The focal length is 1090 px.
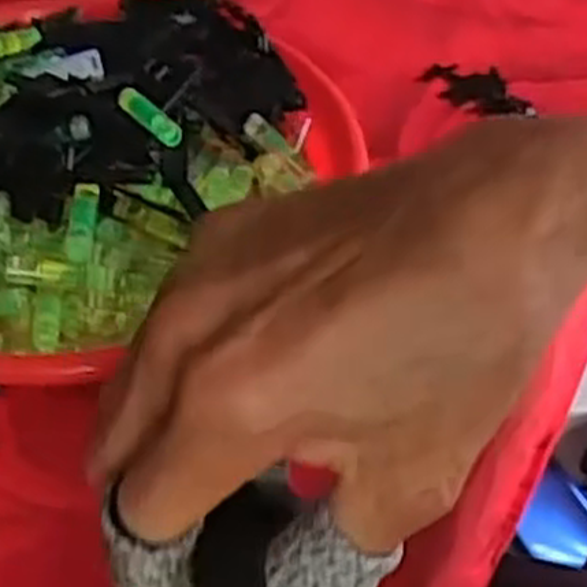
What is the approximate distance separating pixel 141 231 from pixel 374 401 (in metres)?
0.238

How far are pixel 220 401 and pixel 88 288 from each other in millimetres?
213

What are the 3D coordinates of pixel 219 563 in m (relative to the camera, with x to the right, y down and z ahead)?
(-0.019, 0.068, 0.275)

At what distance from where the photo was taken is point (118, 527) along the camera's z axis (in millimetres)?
240

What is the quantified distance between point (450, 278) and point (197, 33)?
342 mm

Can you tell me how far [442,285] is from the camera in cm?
22.3

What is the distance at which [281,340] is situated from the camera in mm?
219

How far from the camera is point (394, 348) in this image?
0.222m

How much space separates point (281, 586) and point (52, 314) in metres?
0.197

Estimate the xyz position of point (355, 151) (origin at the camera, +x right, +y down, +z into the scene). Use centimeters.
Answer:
(2.9, -6.7, 51.4)

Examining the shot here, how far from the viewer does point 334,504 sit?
0.239m

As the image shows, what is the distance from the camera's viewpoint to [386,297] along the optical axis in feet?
0.723

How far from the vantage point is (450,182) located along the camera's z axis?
23.9cm

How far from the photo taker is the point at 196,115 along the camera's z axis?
0.487 meters

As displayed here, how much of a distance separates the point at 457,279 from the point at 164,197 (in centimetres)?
23.7

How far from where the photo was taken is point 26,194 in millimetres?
428

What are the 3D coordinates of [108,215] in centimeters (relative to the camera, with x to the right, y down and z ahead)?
(-7.3, -3.1, 43.8)

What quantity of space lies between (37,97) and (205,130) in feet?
0.281
